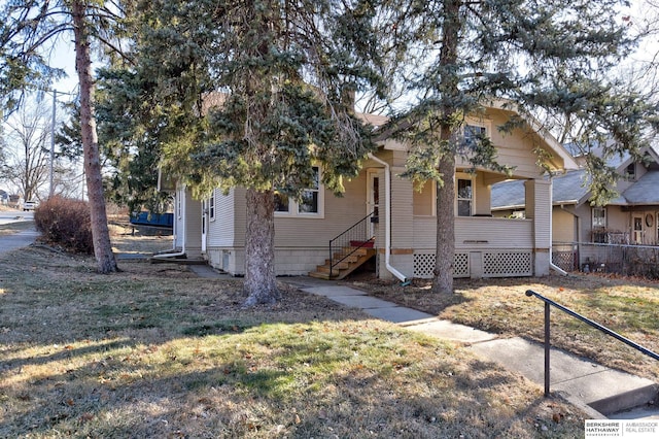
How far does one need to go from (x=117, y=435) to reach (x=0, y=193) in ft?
249

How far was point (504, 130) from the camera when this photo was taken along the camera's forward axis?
24.0 feet

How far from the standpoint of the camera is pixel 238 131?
6.24 m

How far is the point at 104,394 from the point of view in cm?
347

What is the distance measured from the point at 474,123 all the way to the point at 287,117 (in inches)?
313

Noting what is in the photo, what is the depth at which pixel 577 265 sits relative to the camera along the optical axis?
1791 centimetres

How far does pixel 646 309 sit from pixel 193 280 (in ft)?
31.1

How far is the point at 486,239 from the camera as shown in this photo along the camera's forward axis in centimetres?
1249

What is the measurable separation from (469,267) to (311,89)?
306 inches

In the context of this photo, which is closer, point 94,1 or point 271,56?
point 271,56

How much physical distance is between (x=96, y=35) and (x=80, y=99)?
5.82ft

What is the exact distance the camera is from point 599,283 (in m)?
11.4

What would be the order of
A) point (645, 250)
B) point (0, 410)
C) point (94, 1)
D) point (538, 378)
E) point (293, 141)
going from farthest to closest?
point (645, 250) → point (94, 1) → point (293, 141) → point (538, 378) → point (0, 410)

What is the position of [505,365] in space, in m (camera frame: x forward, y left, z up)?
(4.72, -1.99, -1.65)

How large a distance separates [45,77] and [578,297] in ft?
47.6

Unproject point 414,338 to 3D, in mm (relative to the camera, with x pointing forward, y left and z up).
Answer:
(5430, -1109, -1553)

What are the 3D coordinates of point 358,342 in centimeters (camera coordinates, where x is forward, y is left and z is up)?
(508, -36, -150)

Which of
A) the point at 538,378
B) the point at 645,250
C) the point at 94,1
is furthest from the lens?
the point at 645,250

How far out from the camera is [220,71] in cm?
657

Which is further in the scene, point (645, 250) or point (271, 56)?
point (645, 250)

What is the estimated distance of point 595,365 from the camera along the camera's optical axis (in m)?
4.85

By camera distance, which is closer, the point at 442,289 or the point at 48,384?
the point at 48,384

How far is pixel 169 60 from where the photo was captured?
6.27m
